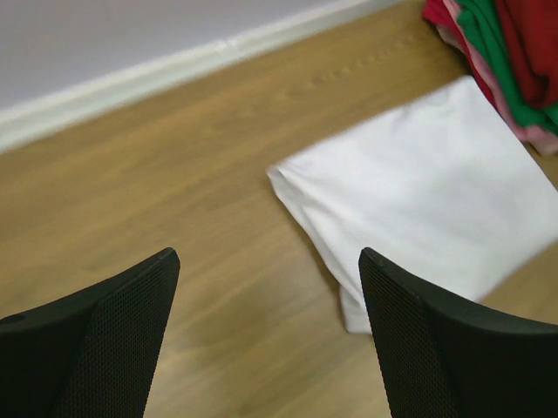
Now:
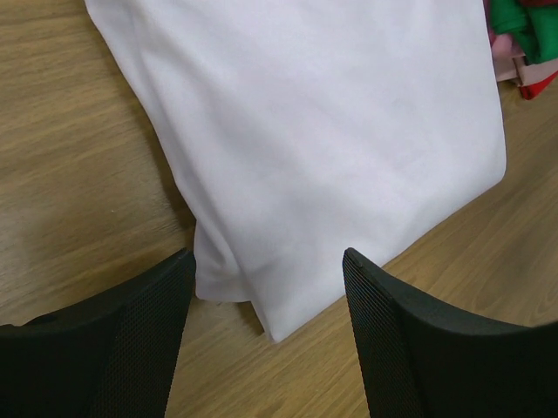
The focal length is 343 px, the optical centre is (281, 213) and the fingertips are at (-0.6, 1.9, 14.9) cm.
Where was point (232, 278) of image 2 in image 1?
[364, 313]
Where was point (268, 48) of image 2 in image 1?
[363, 189]
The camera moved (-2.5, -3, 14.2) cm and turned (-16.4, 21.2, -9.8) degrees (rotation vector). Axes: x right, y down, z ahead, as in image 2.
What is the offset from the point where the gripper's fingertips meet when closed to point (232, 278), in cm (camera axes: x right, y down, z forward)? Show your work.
In image 1: (364, 313)
Lens distortion: small
Corrected for the turn = (364, 313) rotated by (16.4, -21.2, 9.8) degrees = (225, 212)
Parallax in y = 212 - 278 = -66 px
Pixels from centre = 212 - 213 = -1 px
Depth = (focal length · move down - pixels from centre · move ahead) / parallax = (343 · (-3) - (-1) · 14.2) / (-66) = (-1029 - (-14.2)) / (-66) = -1014.8 / (-66) = 15.4 cm
Right of the camera = (x - centre x) · depth / focal length = (232 - 281) · 15.4 / 343 = -2.2 cm
Down from the camera = (y - centre y) · depth / focal length = (278 - 213) · 15.4 / 343 = 2.9 cm
Offset = (right, down, depth) - fingertips = (-2.2, 2.9, 15.4) - (-0.6, 1.9, 14.9) = (-1.6, 1.0, 0.5) cm
Is that point where the fingertips would close? maybe
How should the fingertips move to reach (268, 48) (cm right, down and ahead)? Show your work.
In image 1: (363, 189)
Lens distortion: small
Corrected for the turn = (363, 189) rotated by (16.4, -21.2, 9.8) degrees = (247, 91)
Parallax in y = 91 - 48 = 43 px
Pixels from centre = 91 - 213 = -122 px
Depth = (focal length · move down - pixels from centre · move ahead) / parallax = (343 · (-3) - (-122) · 14.2) / 43 = (-1029 - (-1732.4)) / 43 = 703.4 / 43 = 16.4 cm
Right of the camera = (x - centre x) · depth / focal length = (268 - 281) · 16.4 / 343 = -0.6 cm
Down from the camera = (y - centre y) · depth / focal length = (48 - 213) · 16.4 / 343 = -7.9 cm
Offset = (right, down, depth) - fingertips = (-0.6, -7.9, 16.4) - (-0.6, 1.9, 14.9) = (0.0, -9.8, 1.5) cm
Is that point where the fingertips would close? no
